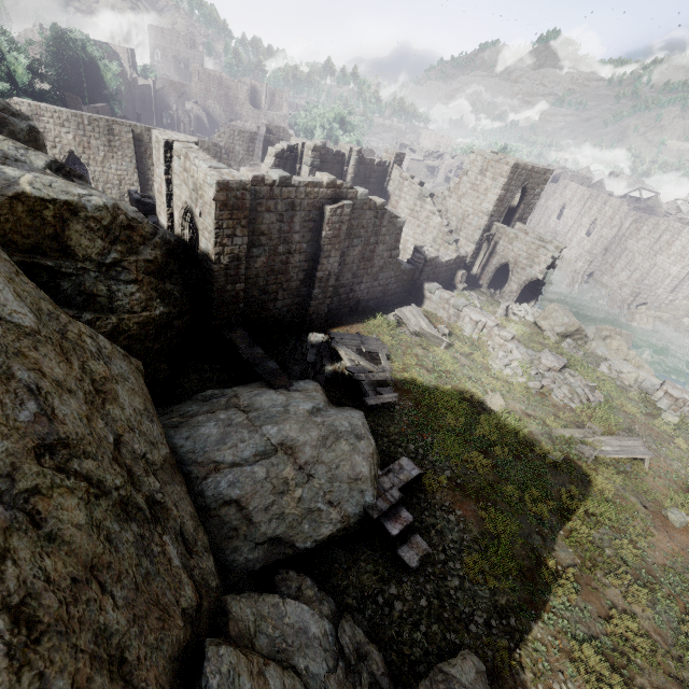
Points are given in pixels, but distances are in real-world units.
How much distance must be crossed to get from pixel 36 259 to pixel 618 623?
56.9 feet

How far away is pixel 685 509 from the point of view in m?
12.7

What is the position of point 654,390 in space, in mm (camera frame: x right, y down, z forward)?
(17758, 2625, 19766)

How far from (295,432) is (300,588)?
384 centimetres

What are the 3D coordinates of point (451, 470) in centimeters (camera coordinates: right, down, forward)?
(385, 454, 1238)

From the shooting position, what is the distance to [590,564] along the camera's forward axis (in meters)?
10.3

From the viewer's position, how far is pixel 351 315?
2105cm

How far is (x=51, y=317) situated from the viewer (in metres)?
6.84

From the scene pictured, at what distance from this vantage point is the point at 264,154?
37656 mm

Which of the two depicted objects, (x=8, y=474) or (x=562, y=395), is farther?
(x=562, y=395)

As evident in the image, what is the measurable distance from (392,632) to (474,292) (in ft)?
84.2

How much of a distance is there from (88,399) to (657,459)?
20.6 metres

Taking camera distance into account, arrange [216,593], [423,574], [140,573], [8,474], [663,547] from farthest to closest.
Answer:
1. [663,547]
2. [423,574]
3. [216,593]
4. [140,573]
5. [8,474]

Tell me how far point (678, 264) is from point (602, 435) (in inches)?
1470

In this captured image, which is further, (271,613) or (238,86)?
(238,86)

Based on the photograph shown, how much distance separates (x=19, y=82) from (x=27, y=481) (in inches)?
1903

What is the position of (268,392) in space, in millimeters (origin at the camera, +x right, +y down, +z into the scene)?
(-2649, 1672, 12023)

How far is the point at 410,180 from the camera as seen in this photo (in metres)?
27.9

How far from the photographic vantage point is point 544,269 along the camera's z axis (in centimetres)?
2669

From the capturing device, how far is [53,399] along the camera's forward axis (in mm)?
5312

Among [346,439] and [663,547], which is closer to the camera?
[346,439]

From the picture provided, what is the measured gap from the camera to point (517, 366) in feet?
61.7

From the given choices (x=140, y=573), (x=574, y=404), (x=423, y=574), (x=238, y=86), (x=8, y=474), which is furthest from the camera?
(x=238, y=86)
